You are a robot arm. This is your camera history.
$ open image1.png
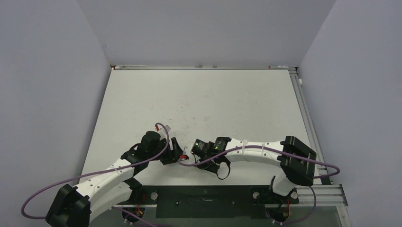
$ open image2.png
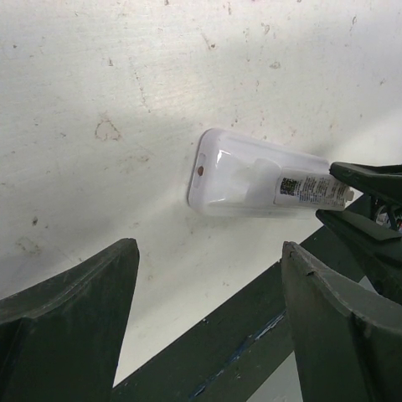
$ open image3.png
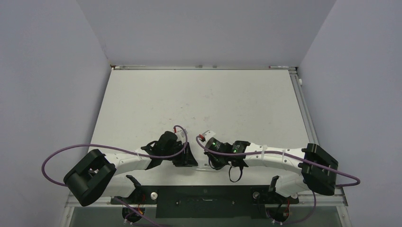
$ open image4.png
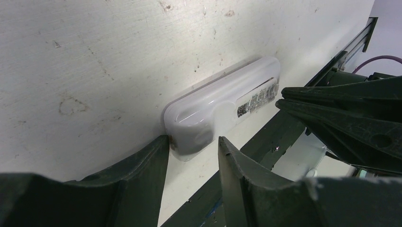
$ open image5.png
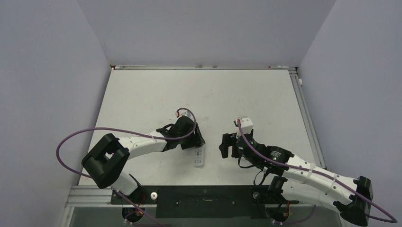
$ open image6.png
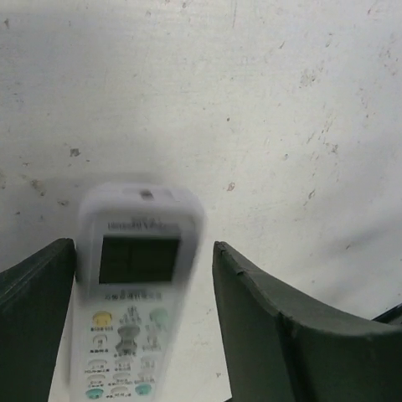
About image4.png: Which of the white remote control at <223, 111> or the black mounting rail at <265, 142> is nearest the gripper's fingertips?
The white remote control.
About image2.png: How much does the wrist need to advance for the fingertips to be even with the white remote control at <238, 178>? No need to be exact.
6 cm.
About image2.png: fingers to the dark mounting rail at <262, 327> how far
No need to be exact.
20 cm.
